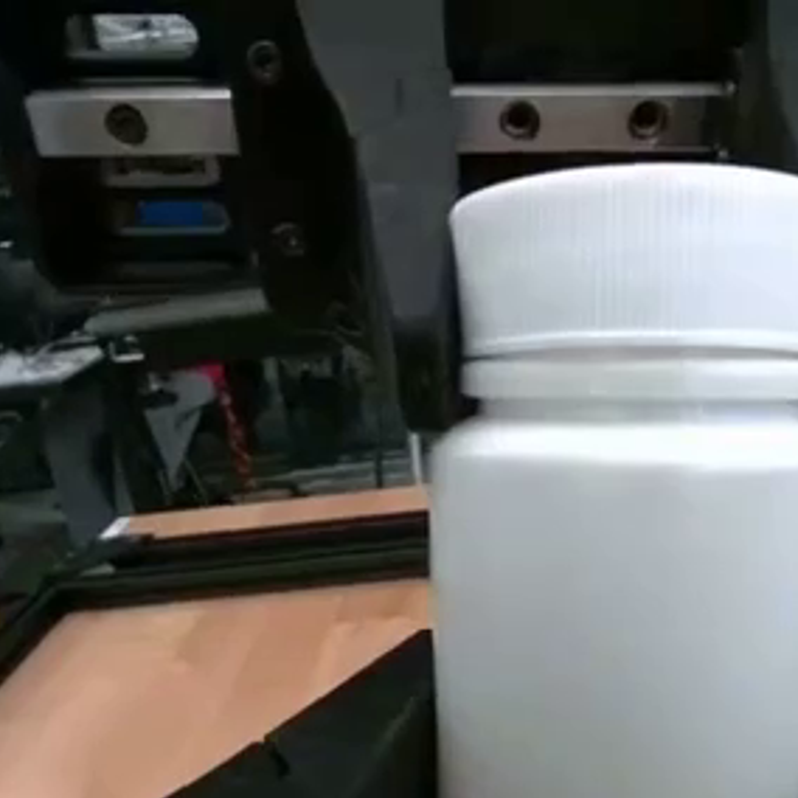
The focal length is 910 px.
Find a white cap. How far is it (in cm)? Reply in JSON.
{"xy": [622, 254], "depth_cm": 7.4}
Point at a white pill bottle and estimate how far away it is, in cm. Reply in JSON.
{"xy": [642, 476], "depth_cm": 7.3}
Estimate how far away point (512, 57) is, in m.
0.140
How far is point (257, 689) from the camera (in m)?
0.515
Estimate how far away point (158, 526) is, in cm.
74.9
